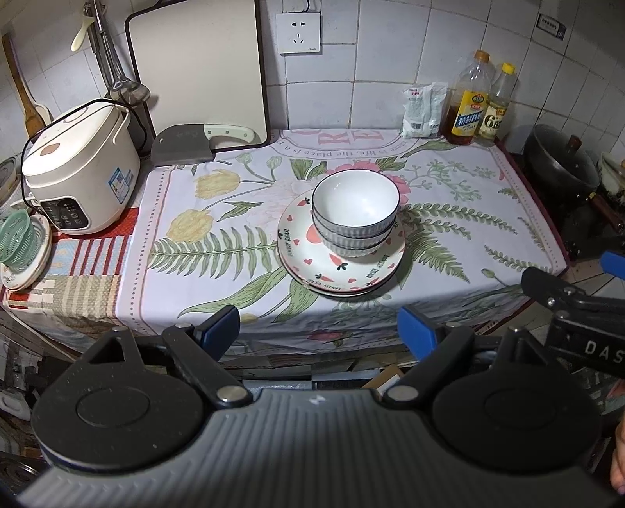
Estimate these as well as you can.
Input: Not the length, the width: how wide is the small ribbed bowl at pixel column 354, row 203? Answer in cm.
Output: 12.3 cm
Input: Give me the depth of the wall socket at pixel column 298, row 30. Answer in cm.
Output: 46.7 cm
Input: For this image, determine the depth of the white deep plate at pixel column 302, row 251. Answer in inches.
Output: 18.3 in
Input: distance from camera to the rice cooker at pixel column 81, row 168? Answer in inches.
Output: 14.8 in
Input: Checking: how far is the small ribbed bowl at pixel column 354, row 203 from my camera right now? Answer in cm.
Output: 44.1 cm
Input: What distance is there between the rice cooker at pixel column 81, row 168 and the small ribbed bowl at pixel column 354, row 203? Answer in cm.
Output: 47.9 cm
